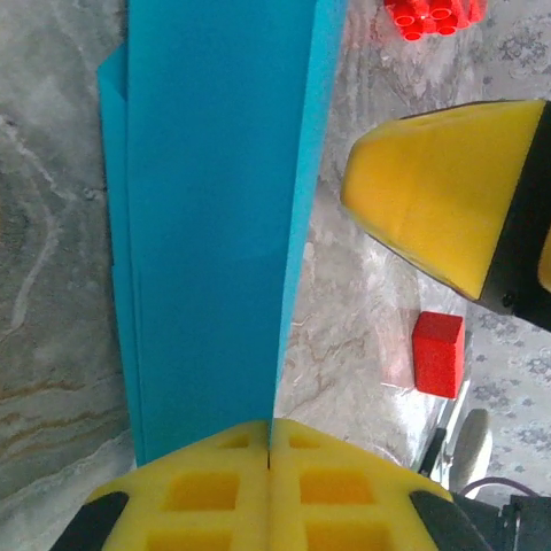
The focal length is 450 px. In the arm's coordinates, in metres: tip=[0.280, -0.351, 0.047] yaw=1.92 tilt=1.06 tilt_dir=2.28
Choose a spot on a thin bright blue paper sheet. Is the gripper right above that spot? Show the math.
Thin bright blue paper sheet: pixel (229, 83)
Spot straight below the gripper: (157, 412)
Offset right in the picture ≈ -0.012 m, after correcting for the viewing angle (in raw pixels, the point is right of the landing spot)
Offset up in the picture ≈ 0.069 m
Picture right, in the arm's axes = (cos(yaw), sin(yaw)) = (cos(1.92), sin(1.92)) = (-0.342, 0.940)
Picture up, in the arm's axes = (-sin(yaw), cos(yaw)) = (-0.940, -0.342)
Move = offset right · picture right + offset up · picture up = -0.012 · (-0.342, 0.940) + 0.069 · (-0.940, -0.342) = (-0.061, -0.035) m
New position = tip + move = (0.280, -0.351) + (-0.061, -0.035) = (0.219, -0.386) m
Distance to move = √((-0.061)² + (-0.035)²) = 0.070 m
Lined up (within 0.02 m)? 0.070 ≥ 0.02, so no
